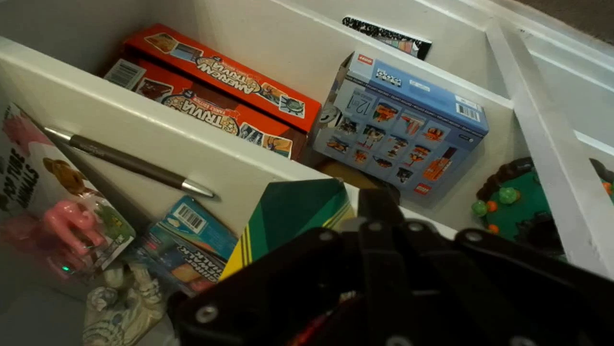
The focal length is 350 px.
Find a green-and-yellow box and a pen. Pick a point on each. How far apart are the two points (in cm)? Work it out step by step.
Green-and-yellow box: at (293, 216), depth ≈ 21.6 cm
Pen: at (129, 160), depth ≈ 26.4 cm
Gap in the image plane ≈ 13.0 cm
Depth gap = 26.4 − 21.6 = 4.8 cm
Total distance = √(gap in the image plane² + depth gap²) = √(13.0² + 4.8²) = 13.9 cm
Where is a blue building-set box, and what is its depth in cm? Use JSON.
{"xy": [397, 129], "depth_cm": 45.1}
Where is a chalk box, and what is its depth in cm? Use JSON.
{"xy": [192, 245], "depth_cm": 27.8}
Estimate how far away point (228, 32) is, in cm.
48.9
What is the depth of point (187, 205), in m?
0.27
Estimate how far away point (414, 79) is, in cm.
45.1
